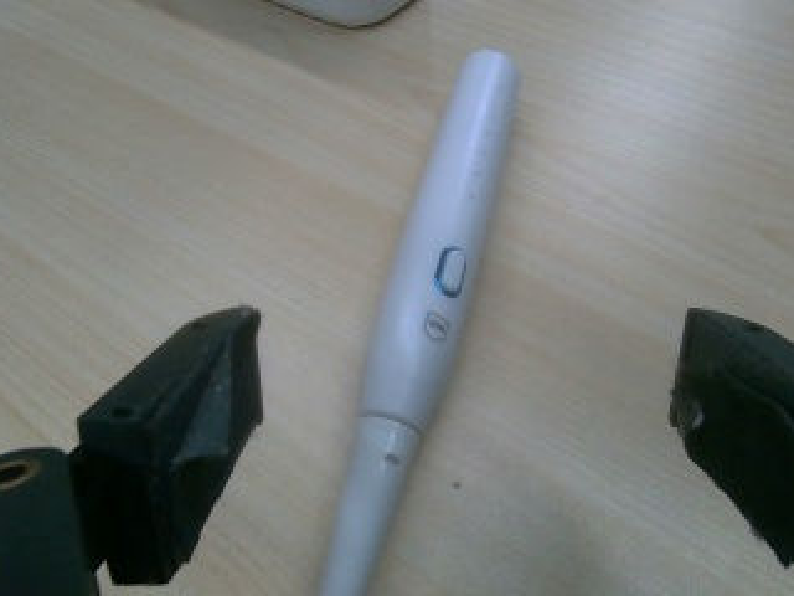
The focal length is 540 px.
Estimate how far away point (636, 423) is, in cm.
14.7
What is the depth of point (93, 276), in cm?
17.7
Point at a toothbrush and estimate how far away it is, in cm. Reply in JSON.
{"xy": [430, 291], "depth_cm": 15.6}
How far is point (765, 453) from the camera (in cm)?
7.4
